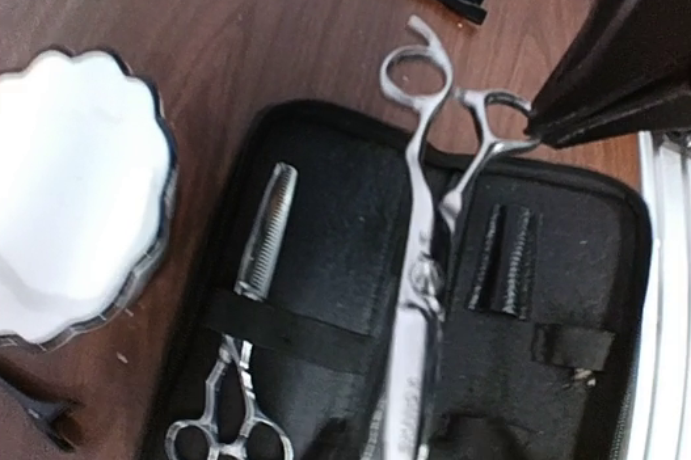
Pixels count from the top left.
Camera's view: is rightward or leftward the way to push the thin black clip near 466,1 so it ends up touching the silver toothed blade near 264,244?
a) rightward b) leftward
b
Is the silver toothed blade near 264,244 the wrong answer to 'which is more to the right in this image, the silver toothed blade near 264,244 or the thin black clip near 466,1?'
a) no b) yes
b
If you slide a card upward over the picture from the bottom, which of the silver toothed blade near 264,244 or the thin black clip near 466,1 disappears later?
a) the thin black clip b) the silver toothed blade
a
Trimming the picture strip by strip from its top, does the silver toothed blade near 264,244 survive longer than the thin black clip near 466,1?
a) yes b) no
a
